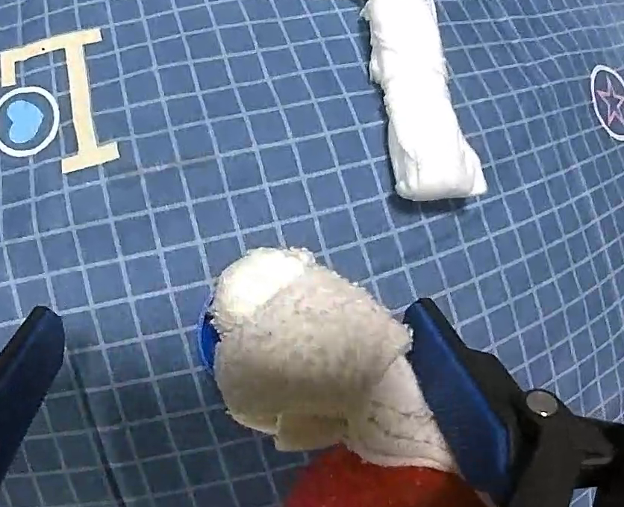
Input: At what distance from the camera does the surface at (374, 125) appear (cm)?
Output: It's roughly 16.1 cm from the lens.
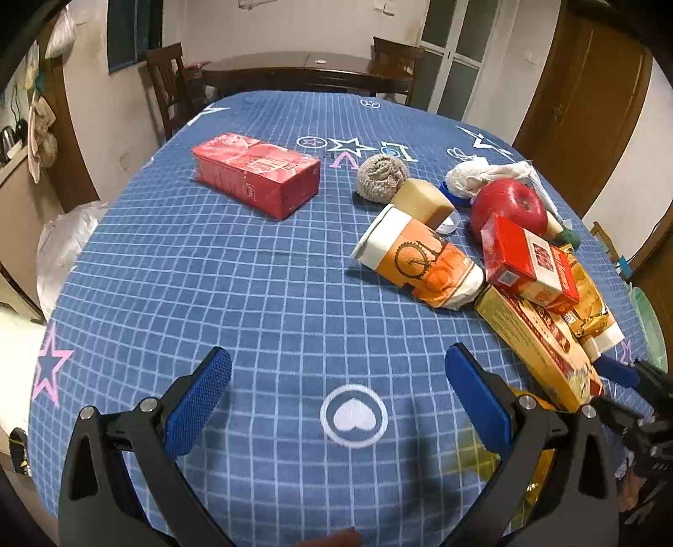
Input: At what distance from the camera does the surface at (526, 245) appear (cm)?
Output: It's roughly 15.1 cm from the lens.
